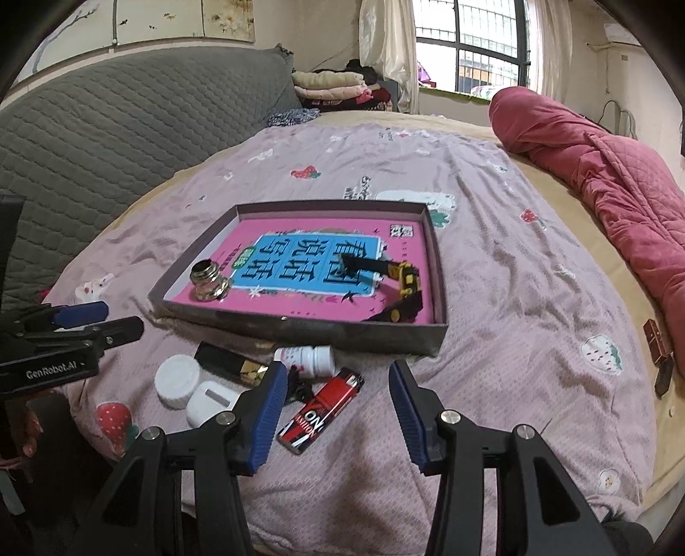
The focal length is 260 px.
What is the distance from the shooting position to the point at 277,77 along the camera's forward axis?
1.177m

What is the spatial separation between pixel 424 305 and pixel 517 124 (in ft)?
3.024

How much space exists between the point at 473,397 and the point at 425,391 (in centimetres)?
11.5

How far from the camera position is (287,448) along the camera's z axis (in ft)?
0.537

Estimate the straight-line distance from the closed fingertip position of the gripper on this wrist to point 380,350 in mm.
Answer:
88

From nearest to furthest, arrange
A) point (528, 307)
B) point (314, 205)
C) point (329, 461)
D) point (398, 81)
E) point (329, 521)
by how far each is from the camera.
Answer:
point (329, 521) < point (329, 461) < point (528, 307) < point (314, 205) < point (398, 81)

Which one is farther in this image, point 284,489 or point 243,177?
point 243,177

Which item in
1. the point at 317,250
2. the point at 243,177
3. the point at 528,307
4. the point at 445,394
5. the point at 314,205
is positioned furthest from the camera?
the point at 243,177

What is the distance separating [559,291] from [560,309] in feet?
0.087

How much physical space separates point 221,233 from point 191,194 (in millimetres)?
293

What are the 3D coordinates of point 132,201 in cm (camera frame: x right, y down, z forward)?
(-62.6, -29.8, 56.9)

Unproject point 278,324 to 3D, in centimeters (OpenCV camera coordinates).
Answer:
(-5.0, 2.1, 21.0)

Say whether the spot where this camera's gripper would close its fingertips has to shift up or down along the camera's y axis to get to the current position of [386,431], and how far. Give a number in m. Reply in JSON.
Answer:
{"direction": "down", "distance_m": 0.058}

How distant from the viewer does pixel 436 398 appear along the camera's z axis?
0.283 feet

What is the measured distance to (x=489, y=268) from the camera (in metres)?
0.286

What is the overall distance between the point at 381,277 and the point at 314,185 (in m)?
0.318

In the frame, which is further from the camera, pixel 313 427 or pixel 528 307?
pixel 528 307

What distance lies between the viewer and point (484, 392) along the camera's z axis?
0.173m

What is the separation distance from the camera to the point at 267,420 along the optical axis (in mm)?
83

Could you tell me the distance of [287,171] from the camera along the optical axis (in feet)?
1.841

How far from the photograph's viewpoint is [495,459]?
0.197 feet

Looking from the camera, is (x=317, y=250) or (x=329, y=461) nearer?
(x=329, y=461)

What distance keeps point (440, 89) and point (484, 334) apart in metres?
2.955

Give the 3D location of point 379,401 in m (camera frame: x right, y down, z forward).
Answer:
(0.029, 0.077, 0.186)

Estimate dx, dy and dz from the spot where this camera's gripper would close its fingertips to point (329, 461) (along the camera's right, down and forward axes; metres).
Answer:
(-0.008, 0.073, 0.025)

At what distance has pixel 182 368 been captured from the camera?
199 millimetres

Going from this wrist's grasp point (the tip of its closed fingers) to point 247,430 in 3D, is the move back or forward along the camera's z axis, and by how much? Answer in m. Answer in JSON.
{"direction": "back", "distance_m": 0.058}
